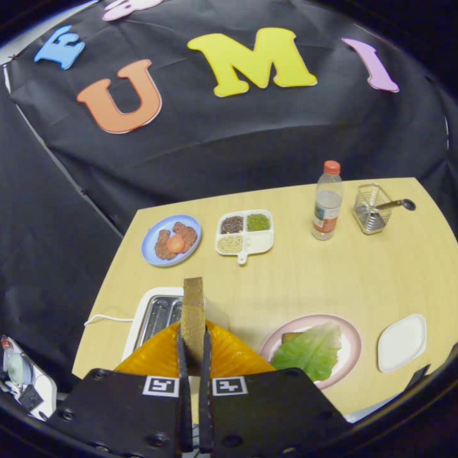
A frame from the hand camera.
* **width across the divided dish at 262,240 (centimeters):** 16
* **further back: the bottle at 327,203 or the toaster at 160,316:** bottle
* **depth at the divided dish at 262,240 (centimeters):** 52
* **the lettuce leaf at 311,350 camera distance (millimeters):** 276
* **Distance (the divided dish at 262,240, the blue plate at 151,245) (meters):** 0.34
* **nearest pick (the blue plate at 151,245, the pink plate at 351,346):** pink plate
